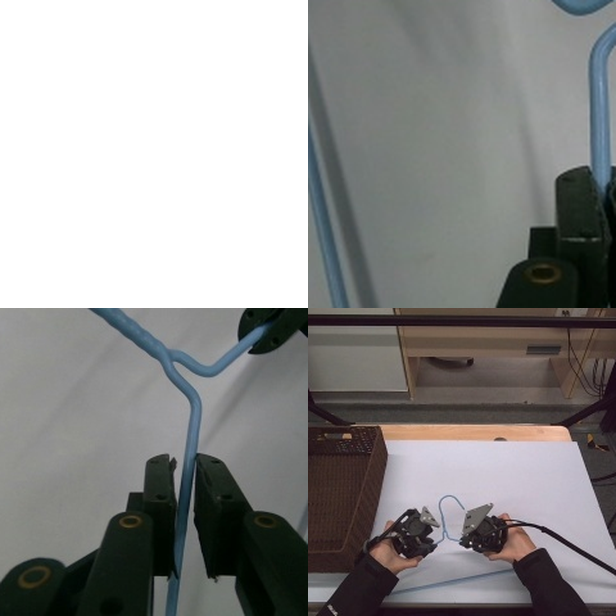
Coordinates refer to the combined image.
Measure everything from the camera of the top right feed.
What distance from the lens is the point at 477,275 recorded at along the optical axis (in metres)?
0.138

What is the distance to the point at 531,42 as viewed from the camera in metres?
0.168

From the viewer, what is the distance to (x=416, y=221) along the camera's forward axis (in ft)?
0.484

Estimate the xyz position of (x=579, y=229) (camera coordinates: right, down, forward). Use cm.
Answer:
(2.0, 1.3, 7.2)

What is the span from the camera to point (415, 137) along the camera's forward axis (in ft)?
0.521

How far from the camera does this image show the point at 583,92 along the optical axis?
0.515 feet

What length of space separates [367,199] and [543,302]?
0.338 ft

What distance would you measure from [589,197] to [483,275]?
6.5 centimetres

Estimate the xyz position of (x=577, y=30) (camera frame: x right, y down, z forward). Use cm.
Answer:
(4.5, -4.8, 16.7)

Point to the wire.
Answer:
(598, 108)

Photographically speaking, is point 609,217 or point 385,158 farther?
point 385,158

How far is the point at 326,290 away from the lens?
0.143 m

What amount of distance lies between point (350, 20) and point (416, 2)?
0.025 metres

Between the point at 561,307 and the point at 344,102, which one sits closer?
the point at 561,307

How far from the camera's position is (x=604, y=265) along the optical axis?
2.69 inches

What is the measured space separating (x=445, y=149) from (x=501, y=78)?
34 millimetres

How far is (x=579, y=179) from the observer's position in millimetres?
91

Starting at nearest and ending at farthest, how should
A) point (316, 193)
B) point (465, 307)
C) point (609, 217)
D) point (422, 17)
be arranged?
point (609, 217)
point (465, 307)
point (316, 193)
point (422, 17)
